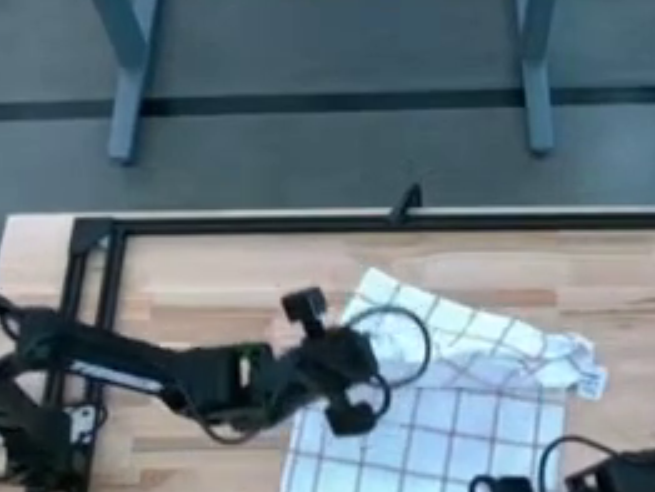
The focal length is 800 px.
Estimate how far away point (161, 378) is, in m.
0.764
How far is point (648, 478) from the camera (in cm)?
76.8
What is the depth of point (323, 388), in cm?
79.6
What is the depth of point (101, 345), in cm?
72.8
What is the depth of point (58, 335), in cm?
69.8
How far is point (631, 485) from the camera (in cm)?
78.0
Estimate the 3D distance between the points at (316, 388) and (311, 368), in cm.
2.1
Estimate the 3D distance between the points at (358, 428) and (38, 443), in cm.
35.6
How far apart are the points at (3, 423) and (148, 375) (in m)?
0.195
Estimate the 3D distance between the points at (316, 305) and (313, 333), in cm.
3.8
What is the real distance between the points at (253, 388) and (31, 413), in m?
0.255
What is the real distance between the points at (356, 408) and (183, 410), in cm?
21.1
